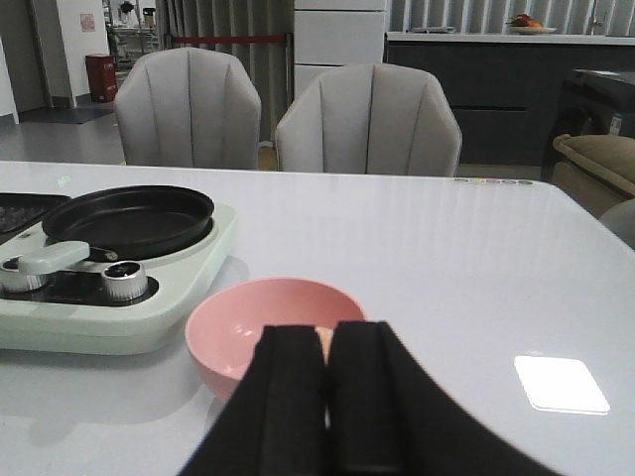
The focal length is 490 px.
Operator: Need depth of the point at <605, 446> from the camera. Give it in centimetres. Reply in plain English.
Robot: 33.4 centimetres or so.
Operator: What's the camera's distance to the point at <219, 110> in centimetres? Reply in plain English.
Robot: Depth: 174.7 centimetres.
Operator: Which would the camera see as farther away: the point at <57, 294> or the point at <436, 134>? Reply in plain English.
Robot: The point at <436, 134>, I'd say.
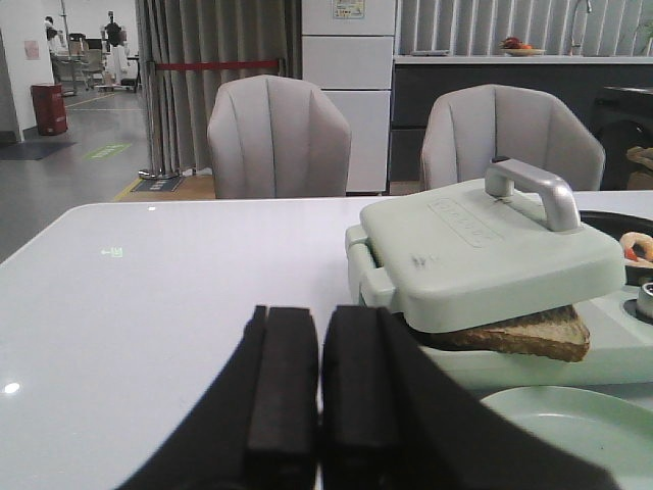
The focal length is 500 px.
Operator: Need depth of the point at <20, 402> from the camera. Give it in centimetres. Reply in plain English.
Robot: 39.2 centimetres or so.
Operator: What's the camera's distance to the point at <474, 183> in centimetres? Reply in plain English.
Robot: Depth: 55.9 centimetres.
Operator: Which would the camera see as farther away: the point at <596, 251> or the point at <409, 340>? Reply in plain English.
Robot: The point at <596, 251>, I'd say.
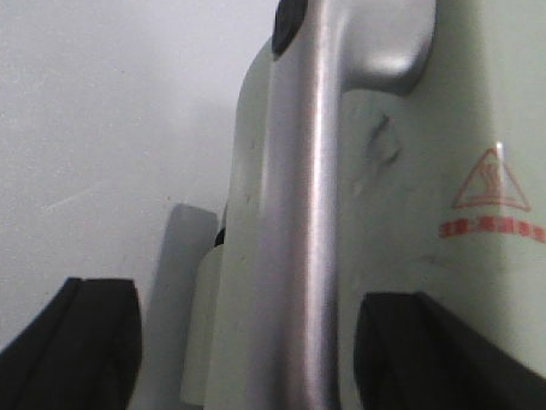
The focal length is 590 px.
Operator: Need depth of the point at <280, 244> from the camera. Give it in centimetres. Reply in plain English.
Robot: 11.4 centimetres or so.
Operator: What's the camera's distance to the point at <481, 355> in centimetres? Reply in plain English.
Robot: Depth: 8.9 centimetres.
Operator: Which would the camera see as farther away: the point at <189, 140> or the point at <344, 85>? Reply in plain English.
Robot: The point at <189, 140>, I'd say.
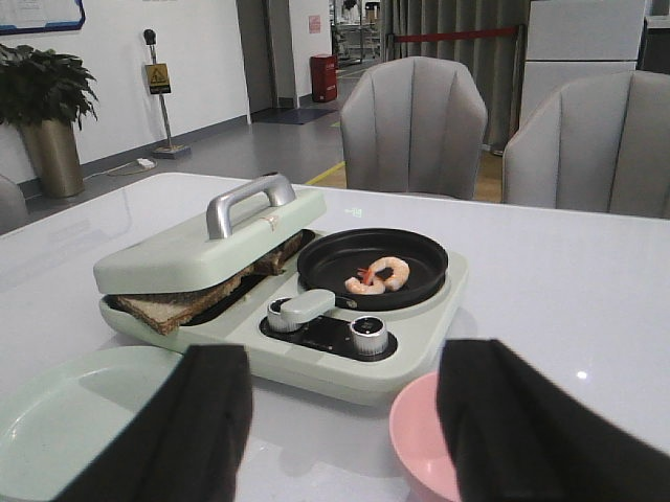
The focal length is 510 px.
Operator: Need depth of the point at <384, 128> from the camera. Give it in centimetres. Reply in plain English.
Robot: 181.4 centimetres or so.
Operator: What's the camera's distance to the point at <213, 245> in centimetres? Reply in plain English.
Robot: Depth: 48.3 centimetres.
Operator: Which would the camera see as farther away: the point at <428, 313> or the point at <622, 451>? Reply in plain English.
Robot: The point at <428, 313>, I'd say.
